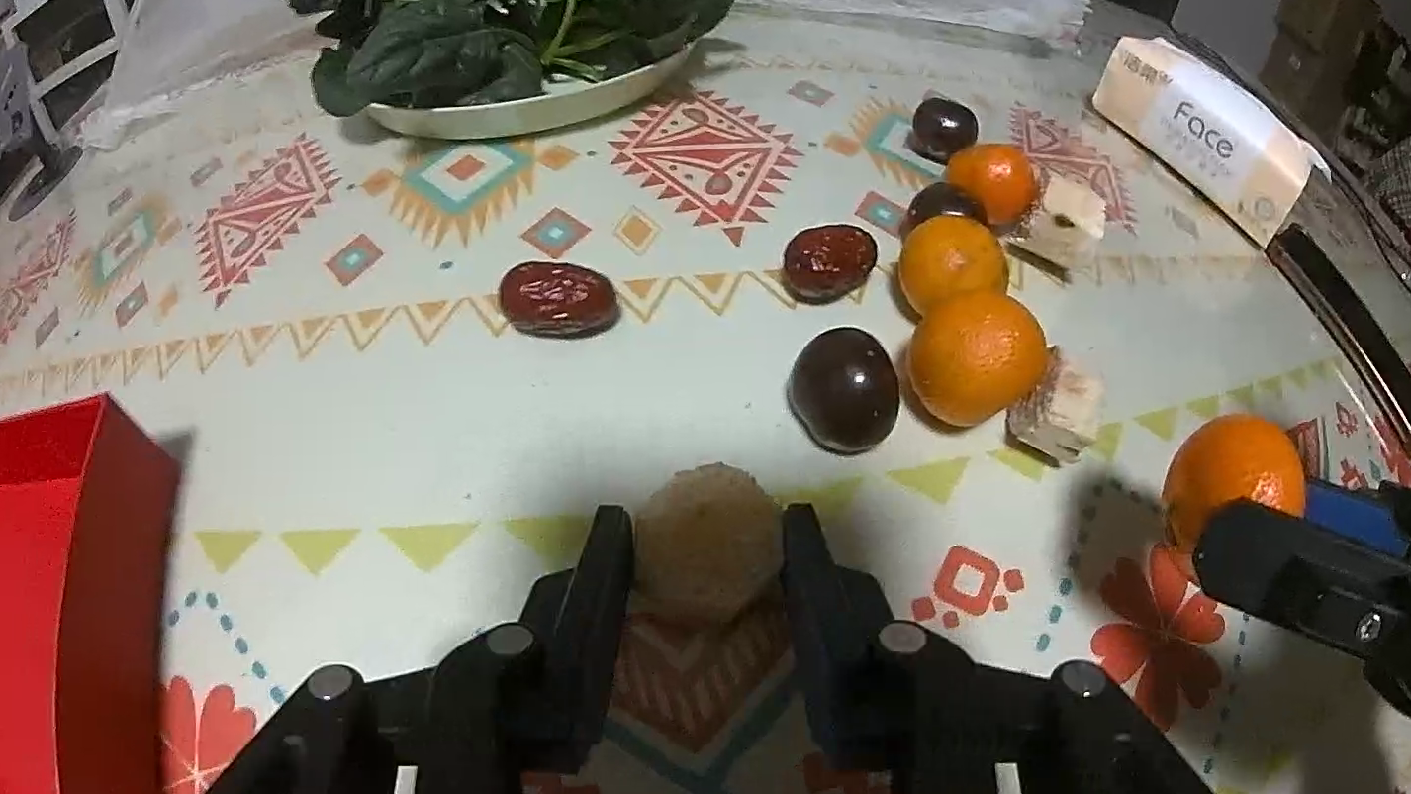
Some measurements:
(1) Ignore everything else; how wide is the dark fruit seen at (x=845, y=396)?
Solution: Close to 25 millimetres.
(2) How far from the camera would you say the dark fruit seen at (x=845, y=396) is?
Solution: About 131 millimetres.
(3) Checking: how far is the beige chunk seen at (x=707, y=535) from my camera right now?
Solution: It's roughly 111 millimetres from the lens.
